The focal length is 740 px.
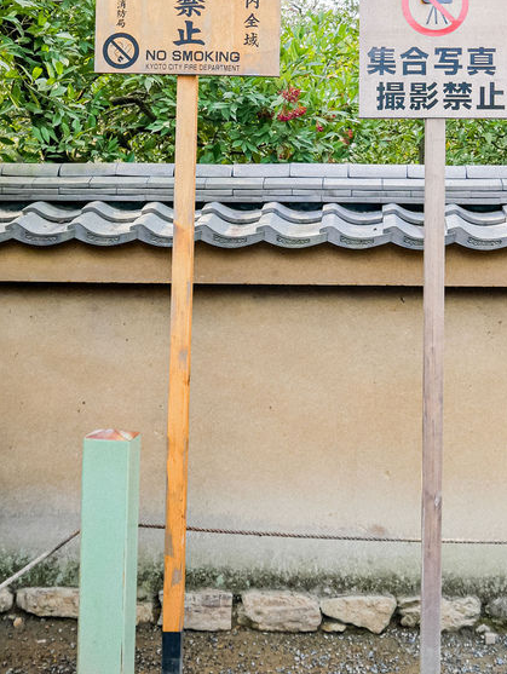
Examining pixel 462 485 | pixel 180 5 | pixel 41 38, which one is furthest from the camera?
pixel 41 38

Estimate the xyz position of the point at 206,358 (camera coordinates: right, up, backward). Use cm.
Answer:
(-27, -12, -441)

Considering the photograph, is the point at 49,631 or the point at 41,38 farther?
the point at 41,38

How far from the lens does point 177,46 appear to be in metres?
3.56

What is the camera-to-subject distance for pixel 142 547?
14.9ft

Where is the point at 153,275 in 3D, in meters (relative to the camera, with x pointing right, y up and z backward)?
(-0.56, 0.35, -4.22)

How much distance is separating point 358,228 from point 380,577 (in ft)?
6.65

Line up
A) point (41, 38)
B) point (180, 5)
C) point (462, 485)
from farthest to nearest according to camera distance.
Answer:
point (41, 38) → point (462, 485) → point (180, 5)

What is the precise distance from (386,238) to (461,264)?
498 millimetres

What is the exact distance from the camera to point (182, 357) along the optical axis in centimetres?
359

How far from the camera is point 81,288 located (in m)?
4.47

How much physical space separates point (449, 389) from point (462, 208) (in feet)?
3.51

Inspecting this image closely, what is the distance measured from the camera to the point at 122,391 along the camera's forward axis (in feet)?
14.8

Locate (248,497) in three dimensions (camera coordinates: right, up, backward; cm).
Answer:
(-2, -92, -443)

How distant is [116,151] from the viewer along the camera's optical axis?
20.1 feet

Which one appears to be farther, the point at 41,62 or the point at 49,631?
the point at 41,62

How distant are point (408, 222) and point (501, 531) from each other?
186 centimetres

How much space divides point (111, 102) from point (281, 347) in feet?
9.96

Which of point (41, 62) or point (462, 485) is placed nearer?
point (462, 485)

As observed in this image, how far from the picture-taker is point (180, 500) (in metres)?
3.63

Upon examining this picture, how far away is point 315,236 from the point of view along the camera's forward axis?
388cm

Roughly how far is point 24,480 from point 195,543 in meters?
1.07

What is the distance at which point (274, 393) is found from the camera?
4.38 m
